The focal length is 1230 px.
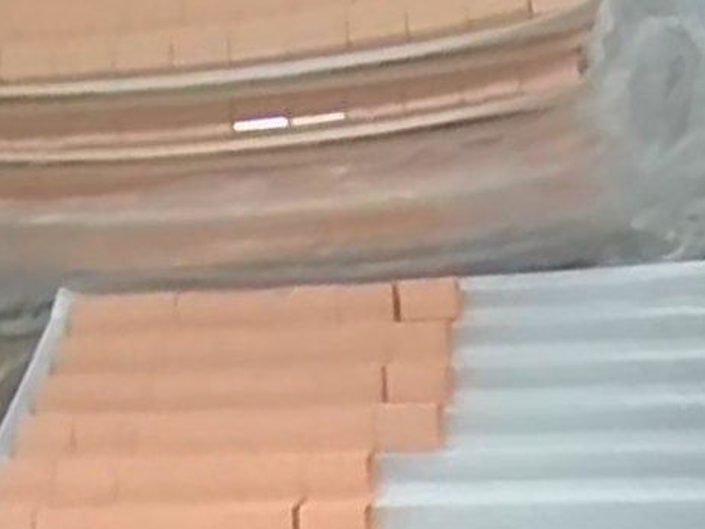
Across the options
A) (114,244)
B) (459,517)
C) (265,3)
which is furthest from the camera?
(114,244)

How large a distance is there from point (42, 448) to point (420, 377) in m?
0.19

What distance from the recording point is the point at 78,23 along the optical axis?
25.83 inches

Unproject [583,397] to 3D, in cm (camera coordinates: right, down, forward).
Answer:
(11.2, 6.5, 59.8)

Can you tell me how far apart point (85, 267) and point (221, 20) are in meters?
0.17

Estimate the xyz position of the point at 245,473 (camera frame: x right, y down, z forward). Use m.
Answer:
(-0.049, 0.097, 0.581)

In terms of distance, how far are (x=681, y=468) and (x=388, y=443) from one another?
13.4cm

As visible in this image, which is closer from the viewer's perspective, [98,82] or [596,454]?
[596,454]

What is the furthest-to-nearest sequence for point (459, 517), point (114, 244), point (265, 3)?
point (114, 244) → point (265, 3) → point (459, 517)

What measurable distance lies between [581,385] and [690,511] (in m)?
0.09

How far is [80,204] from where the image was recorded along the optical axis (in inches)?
26.69

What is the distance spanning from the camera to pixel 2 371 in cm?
70.6

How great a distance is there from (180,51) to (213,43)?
1.8cm

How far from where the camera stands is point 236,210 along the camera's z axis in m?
0.67

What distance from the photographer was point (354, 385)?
1.989ft

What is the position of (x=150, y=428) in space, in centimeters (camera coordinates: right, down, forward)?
(-9.8, 8.0, 61.0)

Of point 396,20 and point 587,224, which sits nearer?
point 396,20

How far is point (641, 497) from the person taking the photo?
0.55m

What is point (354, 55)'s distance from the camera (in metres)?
0.60

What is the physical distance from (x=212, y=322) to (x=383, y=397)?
0.11 meters

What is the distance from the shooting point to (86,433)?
61.3 cm

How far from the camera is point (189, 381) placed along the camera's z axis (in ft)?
2.06
